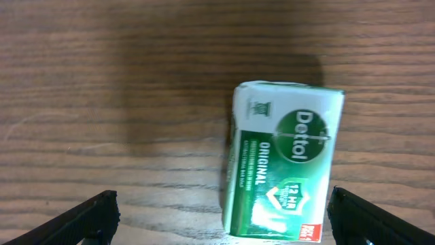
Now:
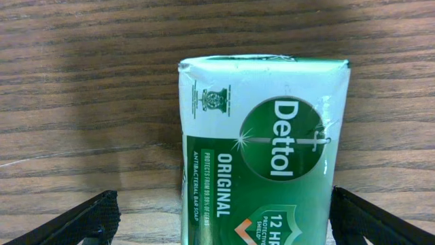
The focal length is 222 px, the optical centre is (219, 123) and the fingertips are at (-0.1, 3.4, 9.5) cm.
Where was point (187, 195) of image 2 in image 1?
[237, 169]
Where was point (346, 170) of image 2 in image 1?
[339, 164]
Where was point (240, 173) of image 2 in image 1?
[273, 155]
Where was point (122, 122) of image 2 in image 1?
[185, 120]
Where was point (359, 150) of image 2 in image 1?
[348, 150]
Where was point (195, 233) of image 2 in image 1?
[239, 196]
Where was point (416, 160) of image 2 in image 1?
[387, 161]
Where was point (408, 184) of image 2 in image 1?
[381, 177]
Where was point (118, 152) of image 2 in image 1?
[180, 142]
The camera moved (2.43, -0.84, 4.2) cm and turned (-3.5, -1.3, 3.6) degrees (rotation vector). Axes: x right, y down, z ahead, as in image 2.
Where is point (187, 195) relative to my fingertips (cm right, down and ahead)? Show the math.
Match in image 1: (237, 169)
Lens distortion: small
With the camera's turn undone = (237, 169) rotated by (3.5, 1.3, -3.6) degrees = (244, 154)
Shift in x = 244 - 187 = 57 px
Pixels from centre = 244 - 219 = 25 px
Depth = (focal length × move right - pixels from centre × move ahead) / shift = (222 × 2.43 - 25 × 4.2) / 57 = (539.46 - 105) / 57 = 434.46 / 57 = 7.6 cm
Right of the camera = (x - centre x) × depth / focal length = (187 - 219) × 7.6 / 222 = -1.1 cm
Down from the camera = (y - centre y) × depth / focal length = (195 - 123) × 7.6 / 222 = 2.5 cm
Offset = (right, down, depth) - fingertips = (-1.1, 2.5, 7.6) - (-0.1, 3.4, 9.5) = (-1.0, -0.9, -1.9) cm
If I closed now, would that point be between the fingertips? maybe
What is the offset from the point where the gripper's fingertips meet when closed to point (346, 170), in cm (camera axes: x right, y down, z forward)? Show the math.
Match in image 1: (339, 164)
Lens distortion: small
With the camera's turn undone = (339, 164) rotated by (3.5, 1.3, -3.6) degrees = (346, 143)
Shift in y = 143 - 170 = -27 px
Pixels from centre = 143 - 123 = 20 px
Depth = (focal length × move down - pixels from centre × move ahead) / shift = (222 × (-0.84) - 20 × 4.2) / (-27) = (-186.48 - 84) / (-27) = -270.48 / (-27) = 10.0 cm
Right of the camera = (x - centre x) × depth / focal length = (346 - 219) × 10.0 / 222 = 5.7 cm
Down from the camera = (y - centre y) × depth / focal length = (170 - 123) × 10.0 / 222 = 2.1 cm
Offset = (right, down, depth) - fingertips = (5.7, 2.1, 10.0) - (-0.1, 3.4, 9.5) = (5.8, -1.3, 0.5) cm
If I closed now, would that point be between the fingertips? no
